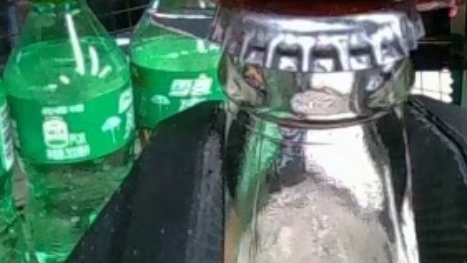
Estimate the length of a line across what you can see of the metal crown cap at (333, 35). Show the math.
True size ≈ 2.9 cm
Endpoints: (213, 34), (421, 36)
Size in pixels = √((421 - 213)² + (36 - 34)²) = 208 px
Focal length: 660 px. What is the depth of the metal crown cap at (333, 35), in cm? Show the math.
Depth = focal length · true size / size in pixels = 660 · 2.9 / 208 = 9.2 cm
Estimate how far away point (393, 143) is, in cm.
9.8
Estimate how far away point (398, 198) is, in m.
0.100
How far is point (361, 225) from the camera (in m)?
0.097
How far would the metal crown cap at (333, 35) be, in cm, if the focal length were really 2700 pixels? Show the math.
Depth = focal length · true size / size in pixels = 2700 · 2.9 / 208 = 37.6 cm
